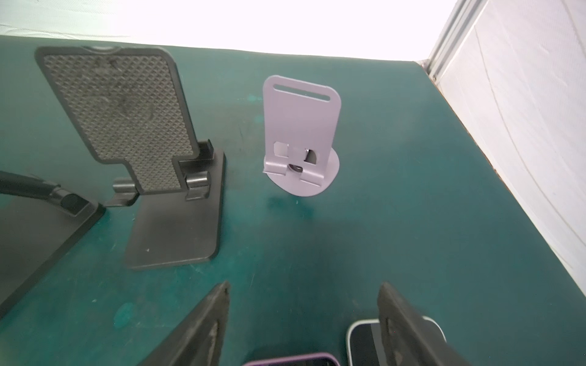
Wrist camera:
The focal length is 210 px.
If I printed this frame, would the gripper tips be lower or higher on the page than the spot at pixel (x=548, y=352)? In the frame, the gripper tips appear higher than the spot at pixel (x=548, y=352).
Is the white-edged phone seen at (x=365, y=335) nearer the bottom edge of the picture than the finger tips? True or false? True.
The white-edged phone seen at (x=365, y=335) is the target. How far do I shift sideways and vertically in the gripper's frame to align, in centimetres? Move the gripper 4.6 centimetres to the right and 7.8 centimetres down.
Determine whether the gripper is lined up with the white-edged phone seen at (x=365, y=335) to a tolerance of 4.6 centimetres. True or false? False.
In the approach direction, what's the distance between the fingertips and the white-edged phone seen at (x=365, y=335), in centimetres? 2.3 centimetres or so.
